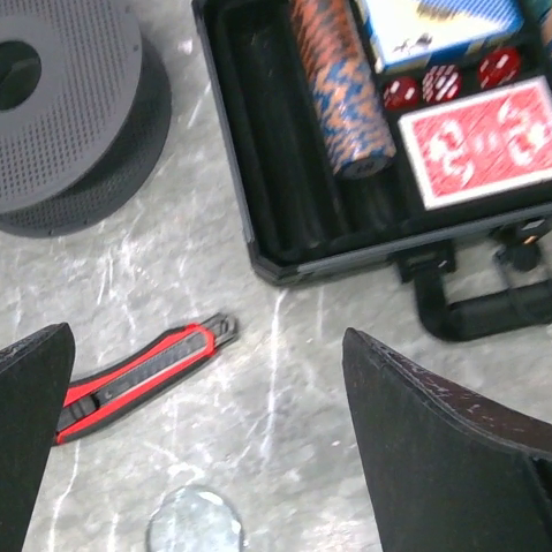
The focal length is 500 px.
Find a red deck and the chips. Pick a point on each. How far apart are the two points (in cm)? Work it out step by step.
Red deck: pixel (486, 141), depth ≈ 31.2 cm
Chips: pixel (339, 87), depth ≈ 31.4 cm
Difference in the image plane ≈ 9.9 cm
Depth difference = 31.4 - 31.2 = 0.2 cm
Total distance = sqrt(difference in the image plane^2 + depth difference^2) = sqrt(9.9^2 + 0.2^2) = 9.9 cm
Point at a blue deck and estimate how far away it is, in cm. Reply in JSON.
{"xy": [431, 23], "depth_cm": 32.9}
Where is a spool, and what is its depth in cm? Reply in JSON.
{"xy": [16, 104], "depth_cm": 35.7}
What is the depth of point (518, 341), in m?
0.313
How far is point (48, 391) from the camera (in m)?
0.130
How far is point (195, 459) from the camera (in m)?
0.337
